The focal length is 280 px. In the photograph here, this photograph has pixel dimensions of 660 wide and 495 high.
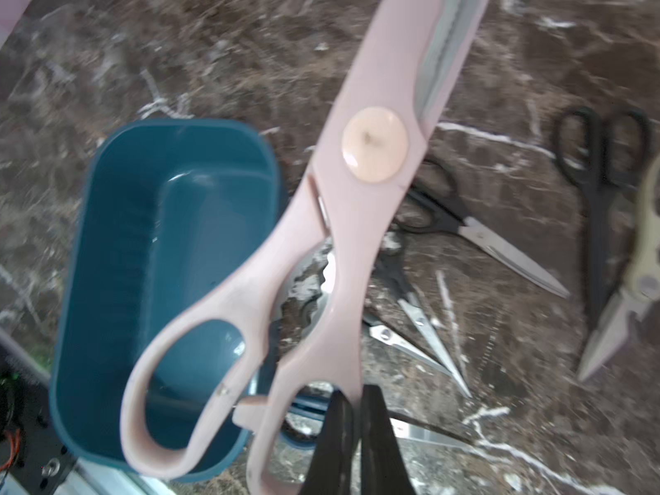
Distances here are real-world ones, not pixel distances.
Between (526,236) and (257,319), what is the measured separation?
9.53 inches

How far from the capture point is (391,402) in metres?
0.235

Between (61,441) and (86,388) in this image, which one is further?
(61,441)

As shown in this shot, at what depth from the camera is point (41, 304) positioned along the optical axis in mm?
314

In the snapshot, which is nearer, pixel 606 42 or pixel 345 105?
pixel 345 105

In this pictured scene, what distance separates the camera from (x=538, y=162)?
0.233 meters

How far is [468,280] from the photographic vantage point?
0.234 meters

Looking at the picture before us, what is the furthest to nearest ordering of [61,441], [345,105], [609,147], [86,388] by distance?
1. [61,441]
2. [86,388]
3. [609,147]
4. [345,105]

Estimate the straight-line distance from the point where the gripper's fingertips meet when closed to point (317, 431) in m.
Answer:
0.178

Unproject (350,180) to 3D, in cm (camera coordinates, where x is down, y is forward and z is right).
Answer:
(-1.6, 6.9, 0.5)

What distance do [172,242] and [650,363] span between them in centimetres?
42.6

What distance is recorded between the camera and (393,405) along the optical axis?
23.4cm

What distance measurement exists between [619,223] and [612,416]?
0.472 ft

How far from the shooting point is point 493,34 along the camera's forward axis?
0.253 metres

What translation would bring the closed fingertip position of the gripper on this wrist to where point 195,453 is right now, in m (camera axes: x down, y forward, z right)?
(0.013, 0.001, -0.051)

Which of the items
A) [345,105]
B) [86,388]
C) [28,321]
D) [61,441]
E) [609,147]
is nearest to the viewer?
[345,105]

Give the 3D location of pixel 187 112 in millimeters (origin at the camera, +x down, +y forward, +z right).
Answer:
(-134, 306, -151)

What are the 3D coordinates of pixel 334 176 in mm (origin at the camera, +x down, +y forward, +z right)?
(-16, 70, 1)

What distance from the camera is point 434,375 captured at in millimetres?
231

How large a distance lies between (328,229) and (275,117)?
24.8 cm

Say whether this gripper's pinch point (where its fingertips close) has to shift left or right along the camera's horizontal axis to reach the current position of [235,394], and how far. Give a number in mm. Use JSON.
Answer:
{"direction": "left", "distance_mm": 37}

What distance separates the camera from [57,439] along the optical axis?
0.916 ft

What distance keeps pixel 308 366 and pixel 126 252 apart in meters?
0.255

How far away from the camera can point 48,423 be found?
284 mm

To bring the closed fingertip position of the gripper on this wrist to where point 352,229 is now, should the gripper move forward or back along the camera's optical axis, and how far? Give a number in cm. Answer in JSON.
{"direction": "back", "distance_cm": 2.2}

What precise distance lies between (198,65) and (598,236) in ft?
1.357
